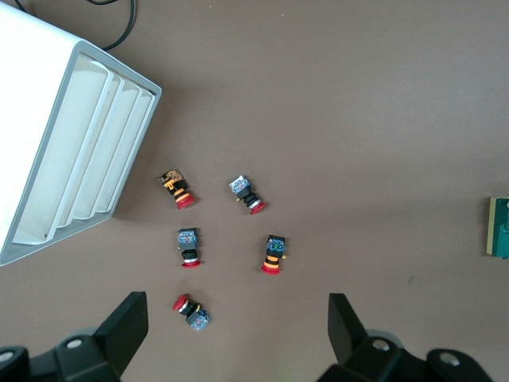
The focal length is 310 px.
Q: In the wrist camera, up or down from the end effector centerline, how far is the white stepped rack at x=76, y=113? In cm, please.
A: up: 14.3
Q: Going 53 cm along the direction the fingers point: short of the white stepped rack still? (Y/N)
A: N
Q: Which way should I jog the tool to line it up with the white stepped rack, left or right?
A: left
